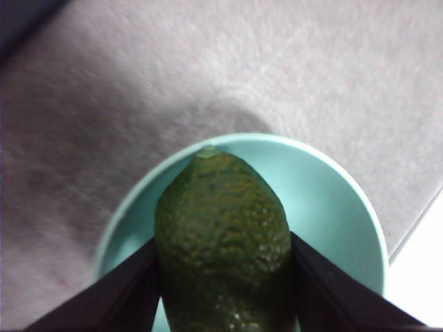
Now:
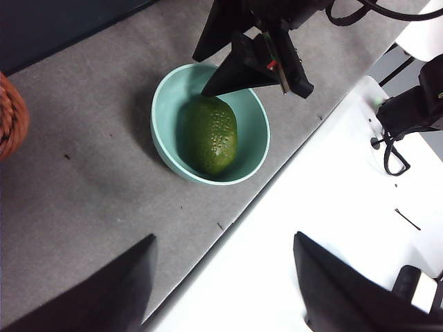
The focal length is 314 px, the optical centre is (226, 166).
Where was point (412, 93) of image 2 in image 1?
out of view
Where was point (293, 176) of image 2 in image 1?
[416, 264]
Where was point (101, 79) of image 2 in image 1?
[25, 172]
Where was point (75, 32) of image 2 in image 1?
out of view
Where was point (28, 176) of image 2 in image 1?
out of view
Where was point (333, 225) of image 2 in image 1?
out of view
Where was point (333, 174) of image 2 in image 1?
out of view
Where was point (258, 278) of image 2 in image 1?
out of view
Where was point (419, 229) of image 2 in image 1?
out of view
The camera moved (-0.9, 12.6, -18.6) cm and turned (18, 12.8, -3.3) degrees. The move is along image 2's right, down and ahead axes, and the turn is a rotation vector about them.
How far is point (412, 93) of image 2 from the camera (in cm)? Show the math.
Match in image 1: out of view, so can't triangulate
Depth by eye: about 45.5 cm
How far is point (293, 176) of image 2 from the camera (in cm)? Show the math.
Match in image 1: (416, 264)
Lens distortion: small
Corrected for the turn = (416, 264) rotated by (-18, -12.8, 3.3) degrees = (343, 380)
Disparity in y = 380 - 176 = 204 px
Pixels from centre = 380 - 166 = 214 px
Depth = (focal length * move down - pixels from centre * move ahead) / disparity = (314 * 12.6 - 214 * (-18.6)) / 204 = (3956.4 - (-3980.4)) / 204 = 7936.8 / 204 = 38.9 cm
